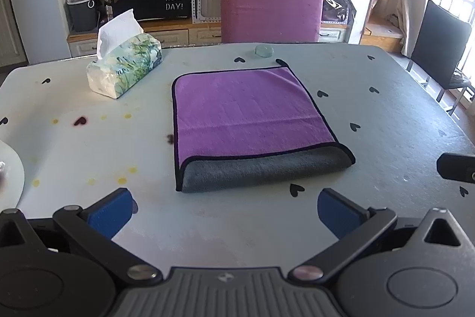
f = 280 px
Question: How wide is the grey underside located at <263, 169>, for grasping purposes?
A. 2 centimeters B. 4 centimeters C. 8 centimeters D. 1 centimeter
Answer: B.

